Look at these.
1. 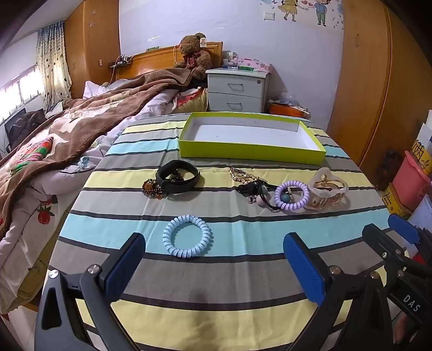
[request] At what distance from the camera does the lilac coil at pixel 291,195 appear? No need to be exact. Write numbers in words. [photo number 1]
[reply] Twenty-one centimetres
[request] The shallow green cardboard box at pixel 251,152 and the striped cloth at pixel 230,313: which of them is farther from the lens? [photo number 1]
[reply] The shallow green cardboard box
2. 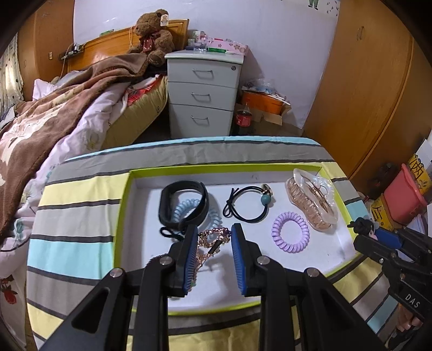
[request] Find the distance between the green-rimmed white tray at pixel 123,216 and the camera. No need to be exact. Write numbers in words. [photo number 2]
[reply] Fifteen centimetres
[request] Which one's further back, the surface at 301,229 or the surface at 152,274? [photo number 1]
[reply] The surface at 301,229
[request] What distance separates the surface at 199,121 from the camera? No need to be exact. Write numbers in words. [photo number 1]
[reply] Thirty-nine centimetres
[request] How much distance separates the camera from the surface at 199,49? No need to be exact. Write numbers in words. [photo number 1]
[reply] Ninety-seven centimetres
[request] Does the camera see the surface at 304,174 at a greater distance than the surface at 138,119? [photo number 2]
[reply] No
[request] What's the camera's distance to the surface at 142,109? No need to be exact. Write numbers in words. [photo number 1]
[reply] Sixty-nine centimetres
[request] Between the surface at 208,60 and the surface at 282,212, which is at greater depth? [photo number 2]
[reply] The surface at 208,60
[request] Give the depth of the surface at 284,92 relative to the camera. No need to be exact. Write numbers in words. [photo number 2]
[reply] One hundred eight centimetres
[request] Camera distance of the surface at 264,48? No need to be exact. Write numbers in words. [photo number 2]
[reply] Eighty-five centimetres
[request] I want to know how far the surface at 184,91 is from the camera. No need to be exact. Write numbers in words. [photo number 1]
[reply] One hundred two centimetres
